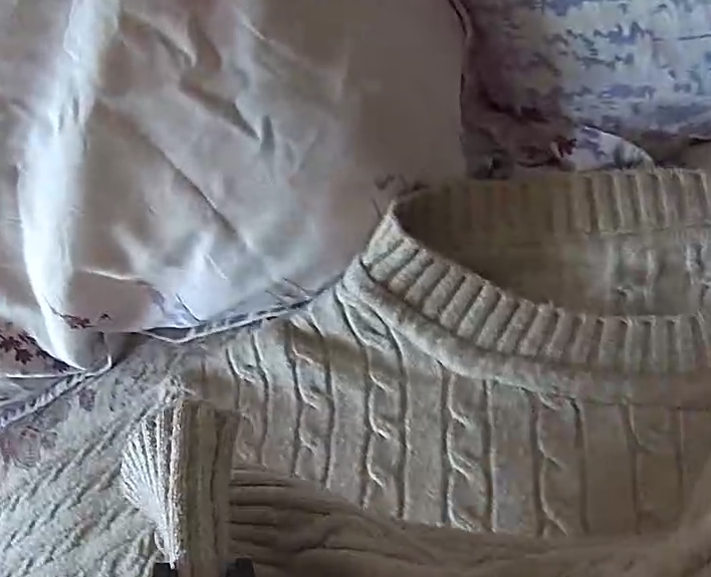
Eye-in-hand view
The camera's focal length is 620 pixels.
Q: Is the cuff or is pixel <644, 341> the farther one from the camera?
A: pixel <644, 341>
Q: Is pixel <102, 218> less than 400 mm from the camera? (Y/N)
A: Y
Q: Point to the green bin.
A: not visible
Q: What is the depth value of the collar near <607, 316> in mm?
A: approx. 187 mm
